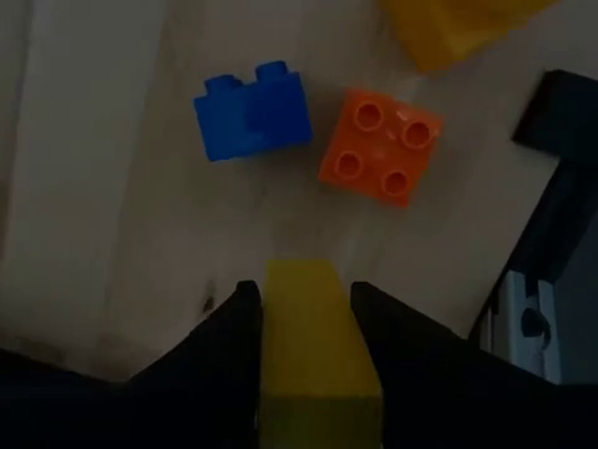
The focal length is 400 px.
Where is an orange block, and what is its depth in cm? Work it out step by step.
Pixel: (381, 142)
Edge pixels: (364, 194), (396, 100)
Apparent size = √((396 − 364)² + (194 − 100)²) = 99 px
Actual size ≈ 3.0 cm
Distance from the camera = focal length × actual size ÷ apparent size = 400 × 3.0 ÷ 99 = 12.1 cm
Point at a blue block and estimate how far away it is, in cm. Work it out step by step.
Pixel: (252, 112)
Edge pixels: (198, 122), (304, 99)
Apparent size = √((304 − 198)² + (122 − 99)²) = 108 px
Actual size ≈ 3.1 cm
Distance from the camera = focal length × actual size ÷ apparent size = 400 × 3.1 ÷ 108 = 11.5 cm
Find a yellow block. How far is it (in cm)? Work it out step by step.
Pixel: (309, 343)
Edge pixels: (262, 354), (369, 354)
Apparent size = 369 − 262 = 107 px
Actual size ≈ 2.2 cm
Distance from the camera = focal length × actual size ÷ apparent size = 400 × 2.2 ÷ 107 = 8.2 cm
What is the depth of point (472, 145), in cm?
14.4
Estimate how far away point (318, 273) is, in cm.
12.5
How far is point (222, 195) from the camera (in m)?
0.156
